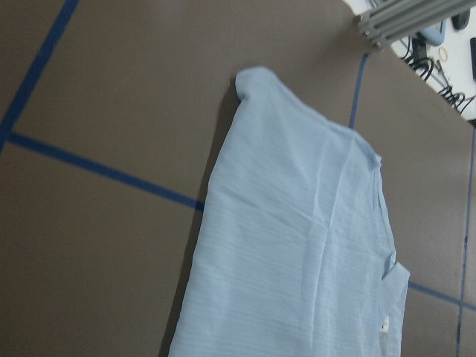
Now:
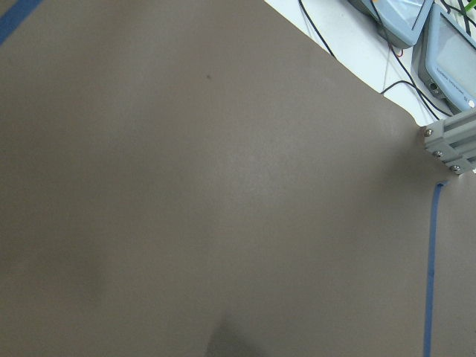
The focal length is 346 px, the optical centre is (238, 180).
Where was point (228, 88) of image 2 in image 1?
out of view
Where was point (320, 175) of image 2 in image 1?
[285, 41]
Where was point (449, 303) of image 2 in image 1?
[365, 128]
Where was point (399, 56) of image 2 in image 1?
out of view
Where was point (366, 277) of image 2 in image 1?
[313, 104]
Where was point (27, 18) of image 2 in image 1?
out of view
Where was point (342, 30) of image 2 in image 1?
out of view
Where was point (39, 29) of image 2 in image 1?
out of view
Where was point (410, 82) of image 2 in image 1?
out of view
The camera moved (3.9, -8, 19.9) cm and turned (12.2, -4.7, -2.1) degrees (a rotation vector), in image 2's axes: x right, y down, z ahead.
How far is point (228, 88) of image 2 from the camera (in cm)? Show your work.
In image 1: out of view, so can't triangulate
Depth: about 27.8 cm
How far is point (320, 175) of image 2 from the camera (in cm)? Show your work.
In image 1: (285, 41)
Lens distortion: small
With the camera's turn undone = (285, 41) rotated by (-12.2, 4.7, 2.1) degrees = (314, 122)
Shift in y = 122 - 175 = -53 px
Pixels from centre = 122 - 180 = -58 px
Depth = (focal length * move down - pixels from centre * move ahead) / shift = (346 * (-8) - (-58) * 19.9) / (-53) = (-2768 - (-1154.2)) / (-53) = -1613.8 / (-53) = 30.4 cm
